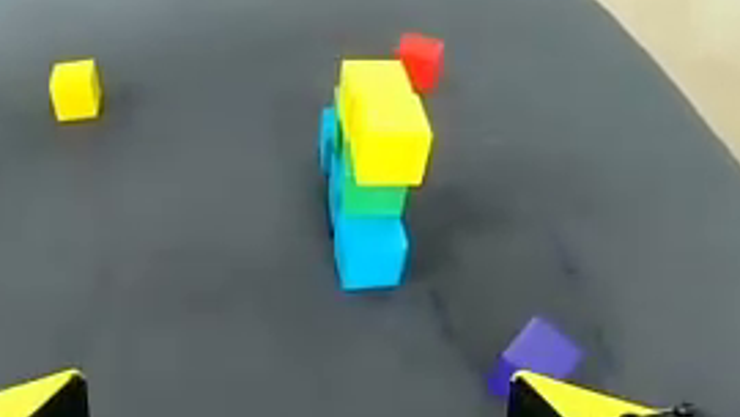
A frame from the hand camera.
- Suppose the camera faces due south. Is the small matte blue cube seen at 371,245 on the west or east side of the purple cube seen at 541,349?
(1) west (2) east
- (2) east
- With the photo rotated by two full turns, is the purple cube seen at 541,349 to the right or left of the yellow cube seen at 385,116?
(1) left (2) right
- (2) right
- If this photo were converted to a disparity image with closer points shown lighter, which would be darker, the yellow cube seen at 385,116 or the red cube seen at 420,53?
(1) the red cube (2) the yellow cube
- (1) the red cube
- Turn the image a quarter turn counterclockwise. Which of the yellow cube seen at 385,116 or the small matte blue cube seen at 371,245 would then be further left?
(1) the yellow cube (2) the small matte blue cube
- (1) the yellow cube
